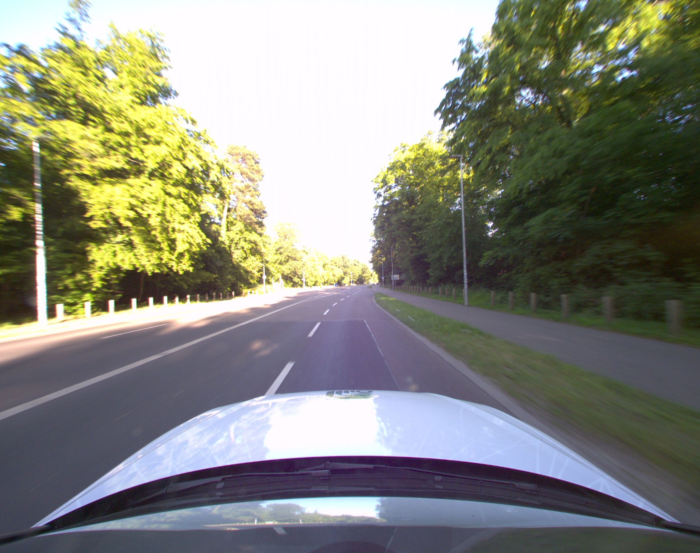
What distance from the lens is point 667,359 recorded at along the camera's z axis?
5144 mm

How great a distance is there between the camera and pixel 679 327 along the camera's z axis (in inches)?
282

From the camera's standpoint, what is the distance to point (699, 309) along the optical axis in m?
7.18

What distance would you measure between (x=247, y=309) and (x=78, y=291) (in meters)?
9.74

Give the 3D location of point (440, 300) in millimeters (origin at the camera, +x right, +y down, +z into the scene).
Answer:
(6704, 1773, 21503)

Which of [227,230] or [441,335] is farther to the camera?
[227,230]

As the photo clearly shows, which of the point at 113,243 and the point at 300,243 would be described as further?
the point at 300,243

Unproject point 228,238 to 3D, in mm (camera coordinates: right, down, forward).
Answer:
(-16652, -5073, 38977)

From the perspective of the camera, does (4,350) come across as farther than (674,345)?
Yes

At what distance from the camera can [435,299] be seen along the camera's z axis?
2284 cm

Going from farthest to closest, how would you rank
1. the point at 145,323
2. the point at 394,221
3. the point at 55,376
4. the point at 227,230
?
the point at 227,230 → the point at 394,221 → the point at 145,323 → the point at 55,376

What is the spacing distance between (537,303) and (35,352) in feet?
55.9

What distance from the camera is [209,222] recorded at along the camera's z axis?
3651cm

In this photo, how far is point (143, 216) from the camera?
15.6 m

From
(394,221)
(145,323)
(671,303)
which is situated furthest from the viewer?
(394,221)

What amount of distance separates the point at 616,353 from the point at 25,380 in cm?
1067

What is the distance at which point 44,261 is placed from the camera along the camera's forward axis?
15.3m

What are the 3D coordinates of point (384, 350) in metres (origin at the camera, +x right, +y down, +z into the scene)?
(0.79, 1.70, 6.67)

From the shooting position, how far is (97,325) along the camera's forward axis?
37.1 ft

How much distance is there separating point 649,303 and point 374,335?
7.52 metres

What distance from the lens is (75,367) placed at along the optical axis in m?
5.40

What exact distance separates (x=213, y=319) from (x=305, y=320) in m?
4.28

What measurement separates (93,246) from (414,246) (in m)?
30.2
